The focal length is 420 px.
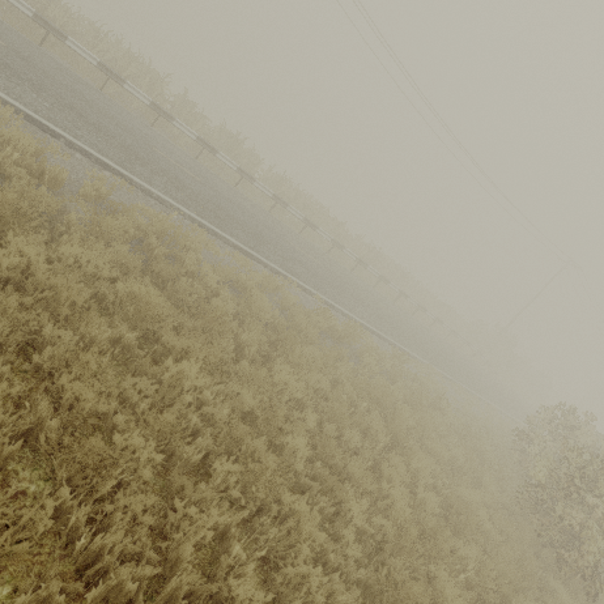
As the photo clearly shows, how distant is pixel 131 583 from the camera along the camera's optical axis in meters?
3.36

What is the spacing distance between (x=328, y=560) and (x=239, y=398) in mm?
2342

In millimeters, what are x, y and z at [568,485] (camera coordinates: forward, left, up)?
(9140, -6076, -4166)

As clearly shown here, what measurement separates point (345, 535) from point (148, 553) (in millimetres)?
2543

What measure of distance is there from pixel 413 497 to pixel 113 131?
11873 millimetres

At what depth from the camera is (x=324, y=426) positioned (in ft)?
25.8

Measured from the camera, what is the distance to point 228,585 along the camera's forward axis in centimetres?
410

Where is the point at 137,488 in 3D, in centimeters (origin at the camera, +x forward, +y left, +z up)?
(420, 153, -176)

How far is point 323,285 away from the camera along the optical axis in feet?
49.7

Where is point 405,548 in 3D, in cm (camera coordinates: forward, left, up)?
(578, -146, -339)

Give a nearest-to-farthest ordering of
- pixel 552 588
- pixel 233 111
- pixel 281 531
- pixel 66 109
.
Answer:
pixel 281 531 < pixel 552 588 < pixel 66 109 < pixel 233 111

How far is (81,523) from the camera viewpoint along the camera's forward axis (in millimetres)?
3555

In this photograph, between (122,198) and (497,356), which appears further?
(497,356)

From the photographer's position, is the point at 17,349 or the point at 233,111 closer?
the point at 17,349

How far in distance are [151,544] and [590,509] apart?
10319 mm

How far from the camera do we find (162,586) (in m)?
3.81

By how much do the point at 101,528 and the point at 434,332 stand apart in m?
25.4

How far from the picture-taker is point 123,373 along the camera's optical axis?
5540 millimetres

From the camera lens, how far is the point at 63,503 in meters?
3.67

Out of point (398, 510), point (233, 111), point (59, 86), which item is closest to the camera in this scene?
point (398, 510)

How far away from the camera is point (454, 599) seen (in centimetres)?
531

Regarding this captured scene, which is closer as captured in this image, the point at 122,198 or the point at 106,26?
the point at 122,198

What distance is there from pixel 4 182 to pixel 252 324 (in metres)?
4.57
